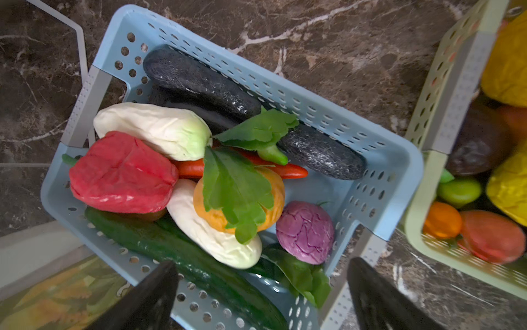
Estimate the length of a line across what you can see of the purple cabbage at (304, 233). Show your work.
Actual size: about 5.2 cm
Edge pixels: (293, 255), (320, 206)
Size in pixels = sqrt((320 - 293)^2 + (255 - 206)^2) = 56 px
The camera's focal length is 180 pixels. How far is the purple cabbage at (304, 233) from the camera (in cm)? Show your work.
Depth = focal length * actual size / size in pixels = 180 * 5.2 / 56 = 16.7 cm
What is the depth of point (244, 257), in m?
0.193
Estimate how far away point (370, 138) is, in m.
0.145
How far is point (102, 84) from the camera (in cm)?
18.6
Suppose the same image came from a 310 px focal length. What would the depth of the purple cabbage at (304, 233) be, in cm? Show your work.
Depth = focal length * actual size / size in pixels = 310 * 5.2 / 56 = 28.8 cm
